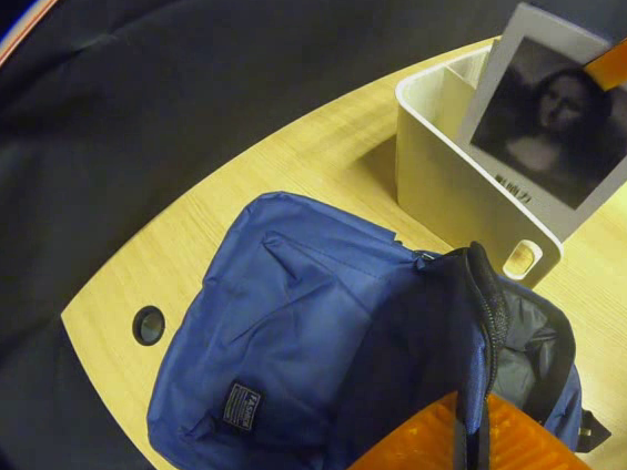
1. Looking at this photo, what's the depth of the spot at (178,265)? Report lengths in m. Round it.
0.50 m
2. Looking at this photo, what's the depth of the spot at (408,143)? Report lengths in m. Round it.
0.35 m
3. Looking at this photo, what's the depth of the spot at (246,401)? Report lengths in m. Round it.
0.28 m
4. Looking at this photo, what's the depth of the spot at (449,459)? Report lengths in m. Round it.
0.08 m
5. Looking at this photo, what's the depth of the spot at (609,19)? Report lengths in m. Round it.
0.57 m
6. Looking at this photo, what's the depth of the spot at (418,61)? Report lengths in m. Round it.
0.63 m
